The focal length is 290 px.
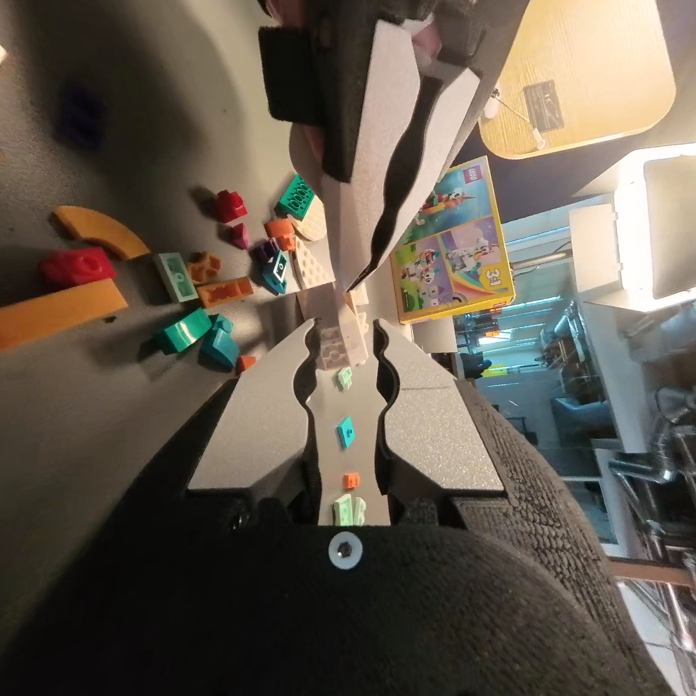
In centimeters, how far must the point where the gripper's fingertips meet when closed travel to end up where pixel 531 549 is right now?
11.7

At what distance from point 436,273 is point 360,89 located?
0.321 meters

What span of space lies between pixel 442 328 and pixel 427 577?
560 millimetres

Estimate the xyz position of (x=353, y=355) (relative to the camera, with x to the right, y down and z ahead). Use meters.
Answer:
(0.003, 0.004, 0.167)

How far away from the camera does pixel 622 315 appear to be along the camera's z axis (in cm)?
419.5

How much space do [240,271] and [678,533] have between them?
5.857m

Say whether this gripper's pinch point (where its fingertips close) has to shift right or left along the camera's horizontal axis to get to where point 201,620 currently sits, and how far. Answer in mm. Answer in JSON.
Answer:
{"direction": "left", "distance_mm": 21}

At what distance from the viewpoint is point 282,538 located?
52 mm

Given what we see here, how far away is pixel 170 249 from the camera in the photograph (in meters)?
0.102

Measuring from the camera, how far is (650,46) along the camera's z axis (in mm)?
380

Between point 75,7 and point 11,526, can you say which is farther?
point 75,7

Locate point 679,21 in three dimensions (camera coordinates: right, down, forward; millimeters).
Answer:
(1242, -1223, 1092)

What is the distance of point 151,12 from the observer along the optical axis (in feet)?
0.365

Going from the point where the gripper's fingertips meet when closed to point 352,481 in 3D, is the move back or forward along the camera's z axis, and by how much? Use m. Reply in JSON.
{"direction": "forward", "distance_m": 0.036}

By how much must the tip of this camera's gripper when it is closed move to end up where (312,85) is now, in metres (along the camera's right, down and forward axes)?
(-0.011, -0.074, -0.056)

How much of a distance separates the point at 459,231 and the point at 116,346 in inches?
15.54

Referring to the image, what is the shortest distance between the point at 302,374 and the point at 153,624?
0.067 metres

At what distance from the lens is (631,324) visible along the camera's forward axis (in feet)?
13.527

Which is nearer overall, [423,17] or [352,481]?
[423,17]

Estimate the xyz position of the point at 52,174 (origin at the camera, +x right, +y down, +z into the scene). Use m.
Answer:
(-0.076, -0.045, 0.075)

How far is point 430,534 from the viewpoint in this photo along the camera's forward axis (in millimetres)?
52

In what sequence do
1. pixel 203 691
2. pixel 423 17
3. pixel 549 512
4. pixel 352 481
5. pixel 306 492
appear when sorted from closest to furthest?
pixel 203 691 → pixel 549 512 → pixel 423 17 → pixel 306 492 → pixel 352 481

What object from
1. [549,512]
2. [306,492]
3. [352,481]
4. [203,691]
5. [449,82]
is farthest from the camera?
[352,481]

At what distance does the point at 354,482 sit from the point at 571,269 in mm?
6071

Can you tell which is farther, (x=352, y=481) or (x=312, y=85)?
(x=352, y=481)

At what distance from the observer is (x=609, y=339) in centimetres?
418.0

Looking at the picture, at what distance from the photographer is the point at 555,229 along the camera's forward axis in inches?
175.82
